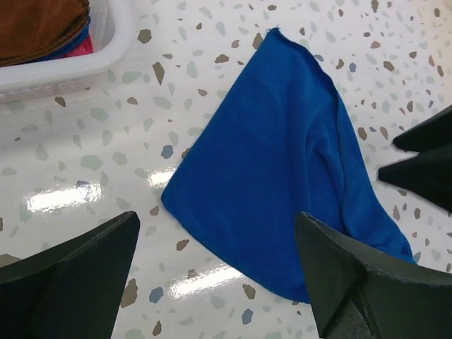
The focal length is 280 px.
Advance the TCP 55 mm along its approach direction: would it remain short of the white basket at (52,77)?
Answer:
Yes
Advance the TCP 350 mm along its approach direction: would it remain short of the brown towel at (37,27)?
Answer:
No
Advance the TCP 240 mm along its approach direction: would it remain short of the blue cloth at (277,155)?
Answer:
No
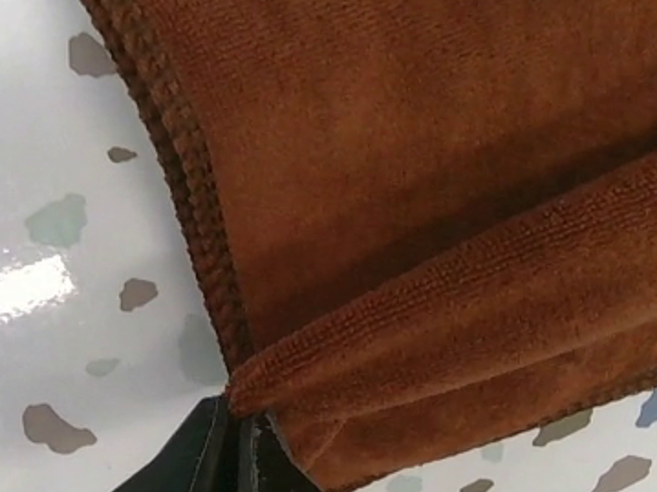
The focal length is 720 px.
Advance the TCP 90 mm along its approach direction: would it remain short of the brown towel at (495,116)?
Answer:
No
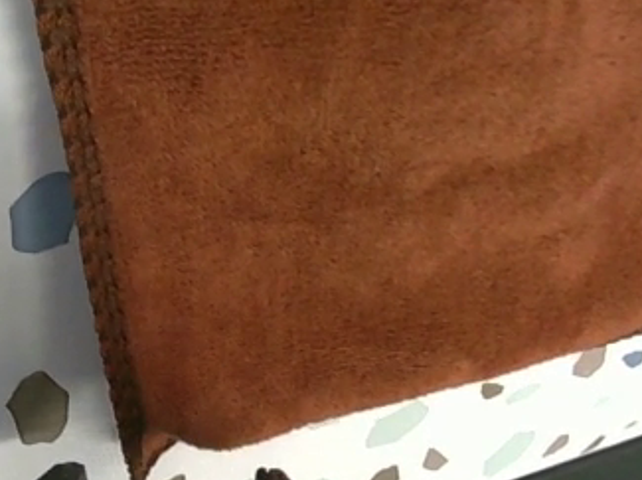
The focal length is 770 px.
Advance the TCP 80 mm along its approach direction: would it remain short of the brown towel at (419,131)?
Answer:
No
